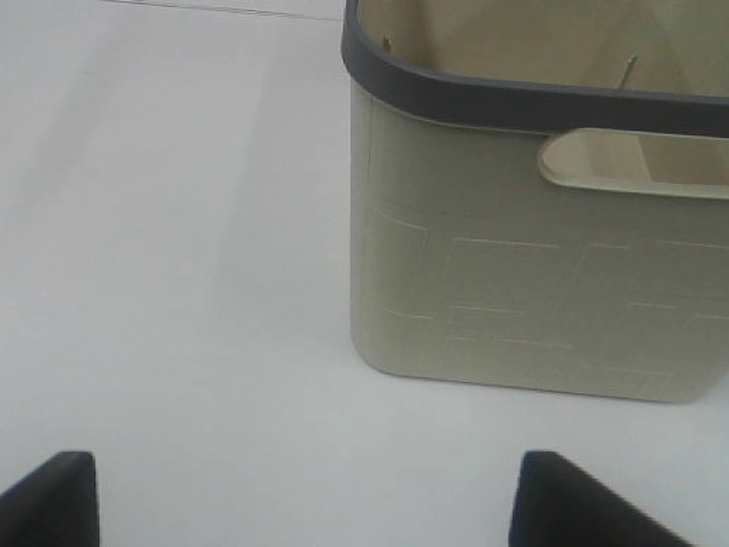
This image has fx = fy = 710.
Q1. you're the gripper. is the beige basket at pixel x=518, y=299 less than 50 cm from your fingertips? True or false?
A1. true

